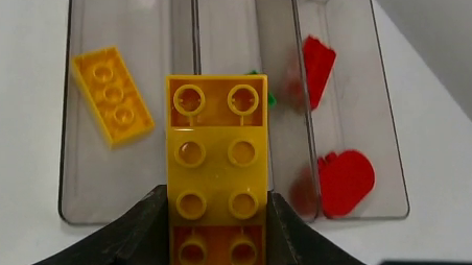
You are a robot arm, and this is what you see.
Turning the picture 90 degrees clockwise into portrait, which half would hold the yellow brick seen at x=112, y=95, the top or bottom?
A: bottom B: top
B
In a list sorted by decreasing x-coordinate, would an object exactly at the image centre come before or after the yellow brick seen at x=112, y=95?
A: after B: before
B
